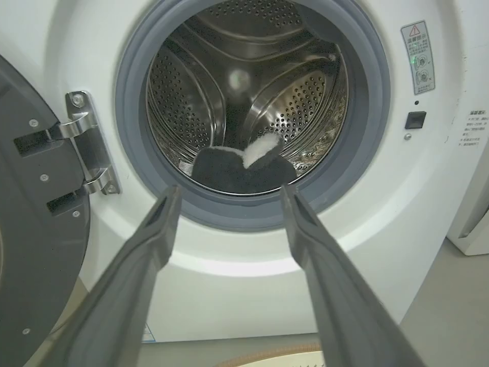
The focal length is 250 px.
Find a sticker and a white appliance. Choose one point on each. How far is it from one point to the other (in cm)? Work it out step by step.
Sticker: at (413, 32), depth ≈ 26.3 cm
White appliance: at (436, 49), depth ≈ 27.1 cm
Difference in the image plane ≈ 3.5 cm
Depth difference = 27.1 − 26.3 = 0.8 cm
Straight-line distance = √(difference in the image plane² + depth difference²) = √(3.5² + 0.8²) = 3.6 cm
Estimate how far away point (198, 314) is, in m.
0.48
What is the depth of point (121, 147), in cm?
32.7
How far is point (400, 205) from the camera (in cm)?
36.3
